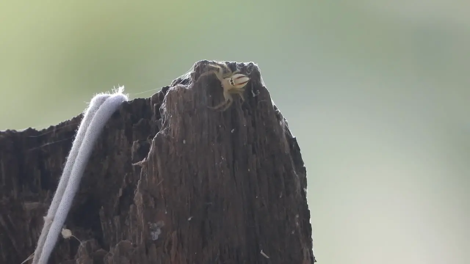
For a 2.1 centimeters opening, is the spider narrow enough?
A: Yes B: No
A
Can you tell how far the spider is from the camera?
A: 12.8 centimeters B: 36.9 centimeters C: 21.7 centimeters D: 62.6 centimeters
A
